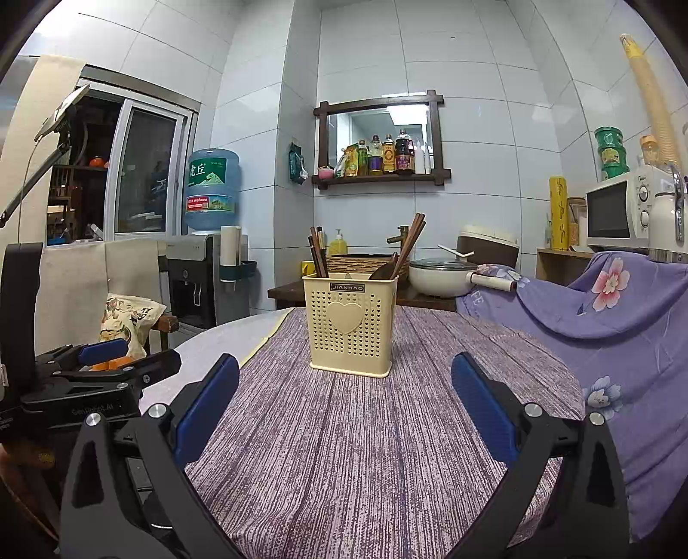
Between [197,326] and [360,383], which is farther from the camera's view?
[197,326]

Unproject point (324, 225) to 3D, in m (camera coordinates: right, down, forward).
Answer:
(-0.111, -0.301, 1.532)

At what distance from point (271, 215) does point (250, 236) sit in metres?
0.157

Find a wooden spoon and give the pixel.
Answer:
(384,268)

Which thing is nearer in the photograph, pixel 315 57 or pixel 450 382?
pixel 450 382

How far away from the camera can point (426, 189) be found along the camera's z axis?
1314 mm

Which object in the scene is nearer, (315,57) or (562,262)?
(562,262)

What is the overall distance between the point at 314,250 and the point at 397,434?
32.6 centimetres

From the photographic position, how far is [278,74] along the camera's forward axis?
1083 millimetres

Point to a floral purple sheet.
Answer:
(602,326)

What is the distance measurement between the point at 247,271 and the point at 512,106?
1.695 metres

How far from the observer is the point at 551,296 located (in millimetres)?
679

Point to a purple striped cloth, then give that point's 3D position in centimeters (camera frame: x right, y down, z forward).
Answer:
[369,430], at (2.9, 17.4, 26.6)

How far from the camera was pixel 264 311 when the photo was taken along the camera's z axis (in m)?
1.257

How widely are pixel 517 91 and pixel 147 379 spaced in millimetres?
1864

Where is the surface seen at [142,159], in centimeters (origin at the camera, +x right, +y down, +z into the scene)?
(-101.8, -59.7, 94.9)

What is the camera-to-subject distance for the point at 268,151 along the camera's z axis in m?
1.149

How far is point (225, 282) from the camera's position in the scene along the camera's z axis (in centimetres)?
106.2

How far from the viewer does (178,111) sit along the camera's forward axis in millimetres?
1016

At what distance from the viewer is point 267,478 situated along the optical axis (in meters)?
0.186
